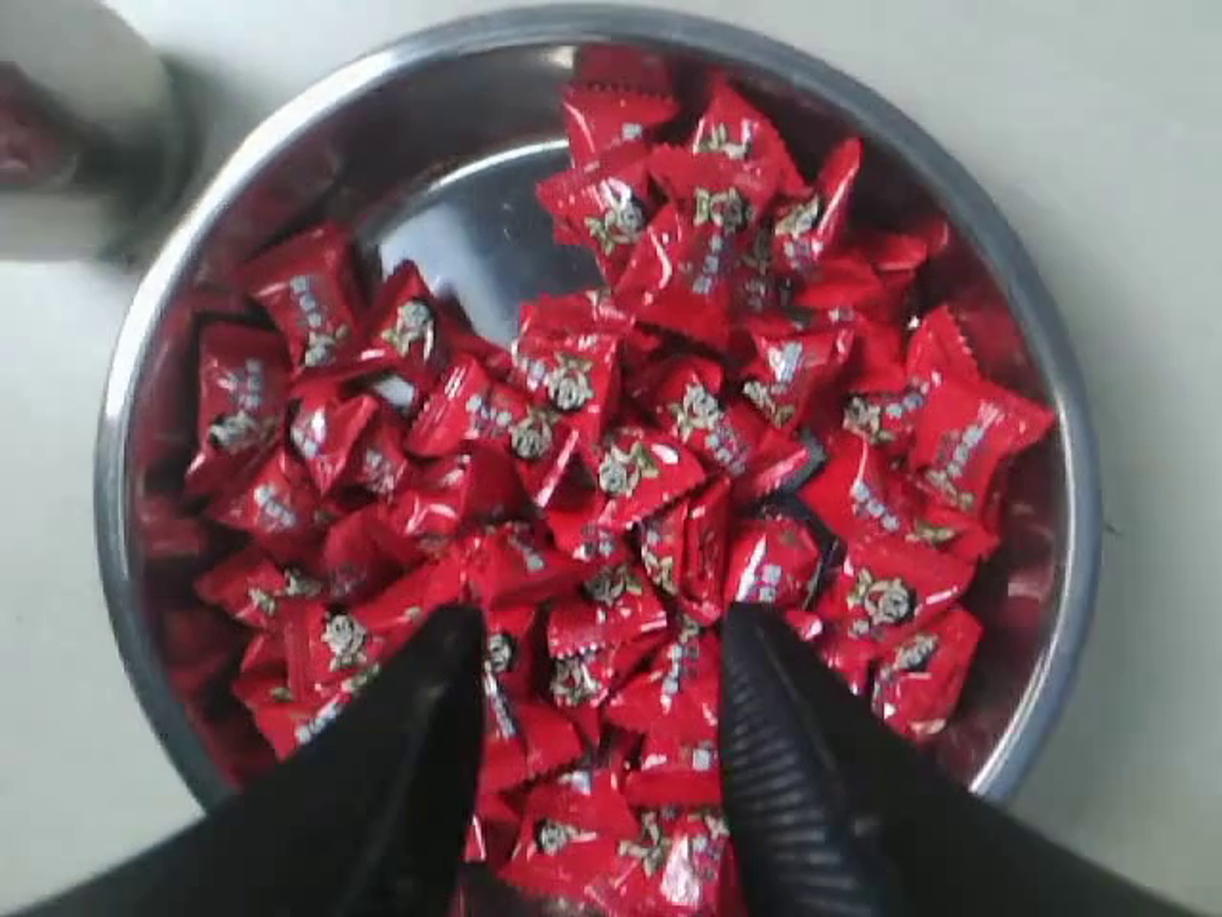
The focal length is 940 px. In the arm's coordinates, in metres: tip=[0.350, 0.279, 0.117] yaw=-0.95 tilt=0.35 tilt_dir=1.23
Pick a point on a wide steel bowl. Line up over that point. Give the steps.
Wide steel bowl: pixel (426, 142)
Spot straight below the gripper: (692, 521)
Gap right in the image: about -0.071 m
Gap up in the image: about 0.094 m
Image right, in the arm's axes = (cos(yaw), sin(yaw)) = (cos(-0.95), sin(-0.95)) = (0.582, -0.813)
Image up, in the arm's axes = (-sin(yaw), cos(yaw)) = (0.813, 0.582)
Move = gap right * image right + gap up * image up = -0.071 * (0.582, -0.813) + 0.094 * (0.813, 0.582) = (0.035, 0.112) m
New position = tip + move = (0.350, 0.279) + (0.035, 0.112) = (0.385, 0.391) m
Length of the move = sqrt(0.035^2 + 0.112^2) = 0.117 m
Lined up to begin with (within 0.02 m)? 0.117 >= 0.02, so no
